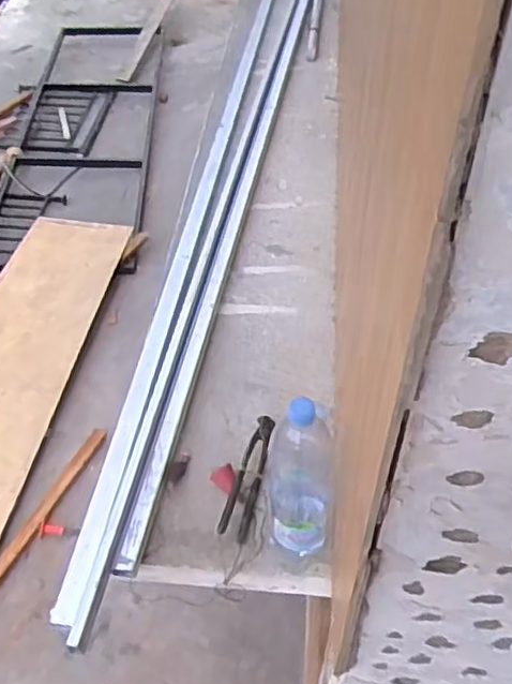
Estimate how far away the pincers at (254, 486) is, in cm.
110.8
